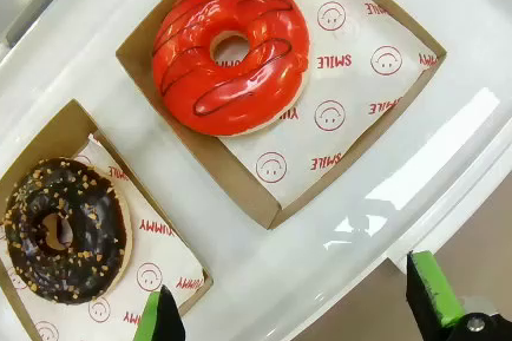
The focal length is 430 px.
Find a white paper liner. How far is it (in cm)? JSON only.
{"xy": [78, 334], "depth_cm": 25.6}
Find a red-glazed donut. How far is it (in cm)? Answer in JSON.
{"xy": [220, 102], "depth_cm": 22.3}
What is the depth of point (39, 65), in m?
0.296
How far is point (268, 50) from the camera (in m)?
0.220
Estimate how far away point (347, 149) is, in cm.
23.7
